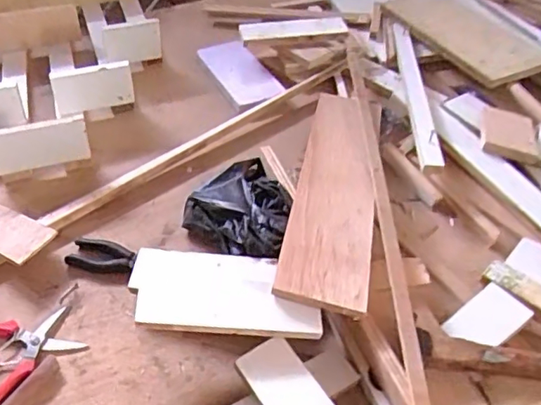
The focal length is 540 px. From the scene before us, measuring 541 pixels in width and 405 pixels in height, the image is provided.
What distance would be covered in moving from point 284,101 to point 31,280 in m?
0.53

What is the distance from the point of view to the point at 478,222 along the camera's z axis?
0.81 meters

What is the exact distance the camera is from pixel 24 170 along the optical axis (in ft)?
2.65

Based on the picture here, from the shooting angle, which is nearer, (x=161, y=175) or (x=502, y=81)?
(x=161, y=175)

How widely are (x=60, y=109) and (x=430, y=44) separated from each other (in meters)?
0.71

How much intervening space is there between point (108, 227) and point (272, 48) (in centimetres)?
47.8

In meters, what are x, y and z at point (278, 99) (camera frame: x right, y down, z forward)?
(0.013, -0.185, 0.975)

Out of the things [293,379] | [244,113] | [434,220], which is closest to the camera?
[293,379]

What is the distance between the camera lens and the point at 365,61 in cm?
105.5

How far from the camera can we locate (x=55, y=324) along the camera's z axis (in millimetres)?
667

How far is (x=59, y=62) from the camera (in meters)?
1.05

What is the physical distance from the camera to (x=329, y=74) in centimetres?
102.4

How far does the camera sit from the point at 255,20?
108.7 centimetres

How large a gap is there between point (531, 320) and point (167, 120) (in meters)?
0.62

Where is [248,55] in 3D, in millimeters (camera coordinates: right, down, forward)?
(-44, -283, 1034)

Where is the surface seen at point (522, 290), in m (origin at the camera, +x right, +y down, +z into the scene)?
(0.303, 0.106, 0.713)

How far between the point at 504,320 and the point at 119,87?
67.0 centimetres

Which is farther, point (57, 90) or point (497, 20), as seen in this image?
point (497, 20)

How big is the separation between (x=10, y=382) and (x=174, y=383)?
192mm

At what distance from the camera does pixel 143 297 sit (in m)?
0.65

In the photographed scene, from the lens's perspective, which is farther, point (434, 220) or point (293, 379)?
point (434, 220)

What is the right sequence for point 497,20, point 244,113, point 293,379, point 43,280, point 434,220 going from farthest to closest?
1. point 497,20
2. point 244,113
3. point 434,220
4. point 43,280
5. point 293,379

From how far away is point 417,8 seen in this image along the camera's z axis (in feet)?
3.65
